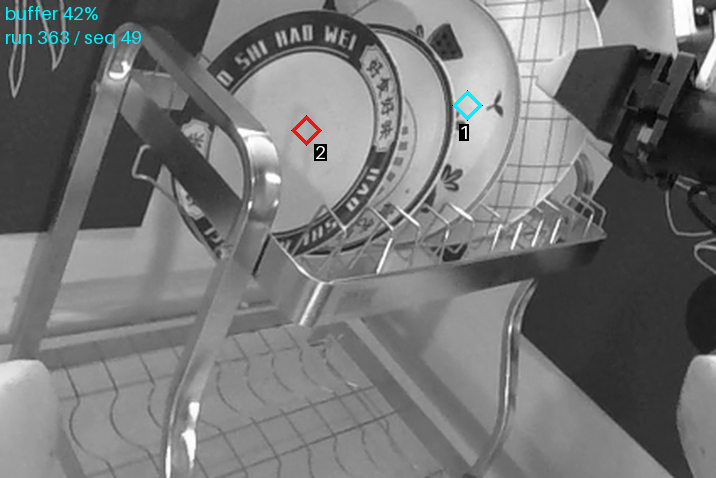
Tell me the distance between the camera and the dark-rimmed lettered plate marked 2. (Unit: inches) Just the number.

17.5

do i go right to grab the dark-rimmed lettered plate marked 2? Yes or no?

No.

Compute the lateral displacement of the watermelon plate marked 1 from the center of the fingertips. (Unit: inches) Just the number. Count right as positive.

+2.9

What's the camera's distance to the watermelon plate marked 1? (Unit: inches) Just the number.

18.9

